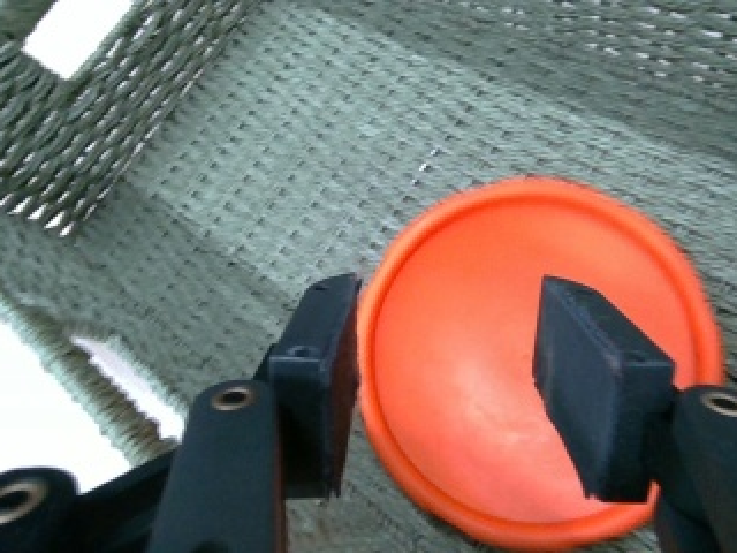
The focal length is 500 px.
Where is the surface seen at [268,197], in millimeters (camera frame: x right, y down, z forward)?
(-60, -48, 306)

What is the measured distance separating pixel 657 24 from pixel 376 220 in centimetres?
16.1

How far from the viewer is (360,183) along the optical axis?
0.288m

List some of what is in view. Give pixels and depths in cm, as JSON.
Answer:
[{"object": "round orange plastic dish", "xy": [482, 358], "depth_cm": 20.3}]

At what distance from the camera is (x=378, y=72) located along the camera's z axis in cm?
30.6

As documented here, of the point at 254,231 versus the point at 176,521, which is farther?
the point at 254,231

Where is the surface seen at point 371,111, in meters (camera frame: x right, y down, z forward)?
(0.002, -0.098, 0.299)

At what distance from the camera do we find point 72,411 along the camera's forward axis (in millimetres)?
317

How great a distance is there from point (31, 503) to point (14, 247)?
246 millimetres

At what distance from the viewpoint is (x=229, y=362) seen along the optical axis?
0.922ft

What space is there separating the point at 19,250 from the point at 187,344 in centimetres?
9.4

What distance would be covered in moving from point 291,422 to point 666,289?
6.65 inches

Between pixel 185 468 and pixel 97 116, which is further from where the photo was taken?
pixel 97 116

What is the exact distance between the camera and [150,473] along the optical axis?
0.069m

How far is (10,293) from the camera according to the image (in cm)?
19.7

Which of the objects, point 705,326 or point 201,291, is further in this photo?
point 201,291

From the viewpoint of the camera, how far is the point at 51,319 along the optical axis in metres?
0.199

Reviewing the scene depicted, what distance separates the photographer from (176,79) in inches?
13.35
